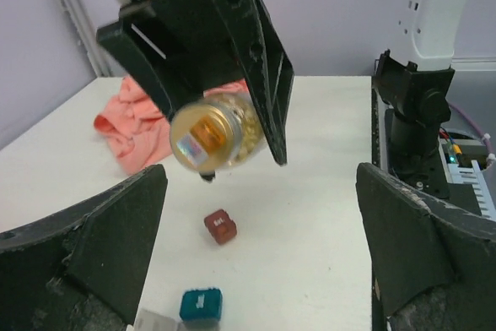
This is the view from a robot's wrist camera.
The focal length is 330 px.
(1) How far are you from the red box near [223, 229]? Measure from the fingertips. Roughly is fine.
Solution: approximately 267 millimeters
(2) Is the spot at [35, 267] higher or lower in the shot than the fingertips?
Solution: lower
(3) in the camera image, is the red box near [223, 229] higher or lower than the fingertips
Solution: lower
